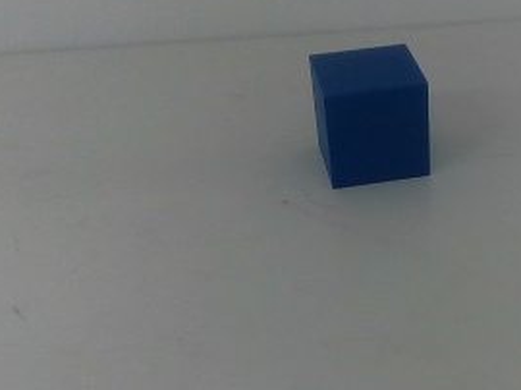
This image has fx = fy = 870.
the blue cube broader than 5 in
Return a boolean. false
